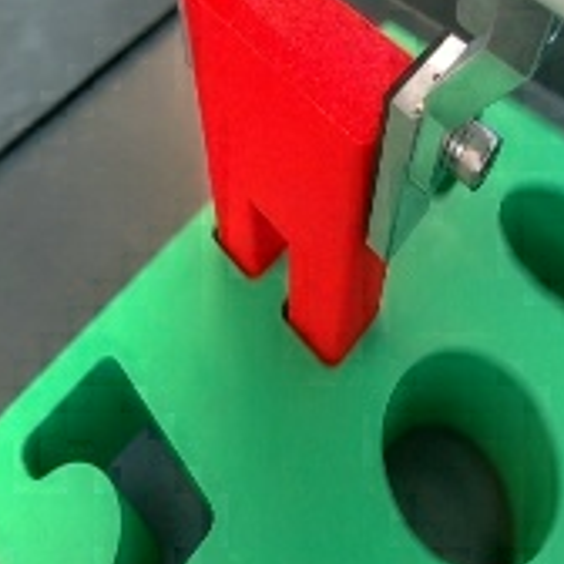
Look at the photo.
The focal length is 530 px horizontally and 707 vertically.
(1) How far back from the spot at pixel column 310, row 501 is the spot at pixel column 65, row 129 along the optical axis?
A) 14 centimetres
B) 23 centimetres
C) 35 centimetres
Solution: A
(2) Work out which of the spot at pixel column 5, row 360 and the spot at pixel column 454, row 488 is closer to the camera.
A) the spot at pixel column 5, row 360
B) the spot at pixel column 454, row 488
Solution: B
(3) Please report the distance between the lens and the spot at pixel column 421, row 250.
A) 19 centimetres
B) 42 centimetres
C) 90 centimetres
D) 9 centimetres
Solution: A
